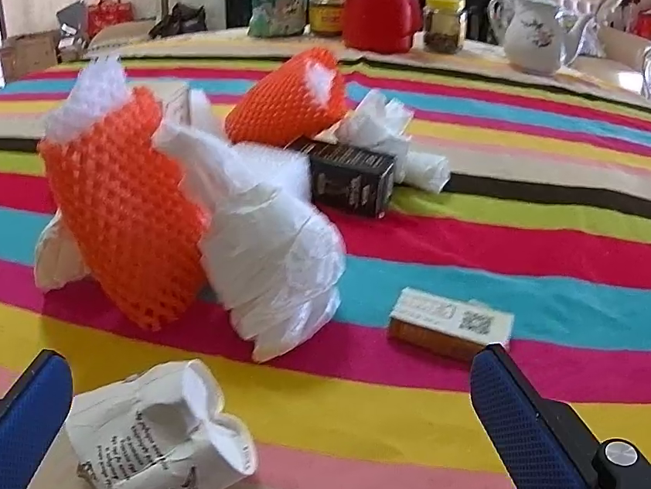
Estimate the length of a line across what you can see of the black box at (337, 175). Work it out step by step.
Physical size ≈ 4.9 cm
Opposite edges: (331, 207), (343, 145)
Size in pixels = √((343 − 331)² + (207 − 145)²) = 63 px
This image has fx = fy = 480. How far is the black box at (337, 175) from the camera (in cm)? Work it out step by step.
Depth = focal length × physical size / size in pixels = 480 × 4.9 / 63 = 37.3 cm
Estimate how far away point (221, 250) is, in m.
0.234
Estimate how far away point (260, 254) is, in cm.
23.0
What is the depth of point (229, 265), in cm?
23.3
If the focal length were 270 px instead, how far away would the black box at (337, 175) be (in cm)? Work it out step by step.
Depth = focal length × physical size / size in pixels = 270 × 4.9 / 63 = 21.0 cm
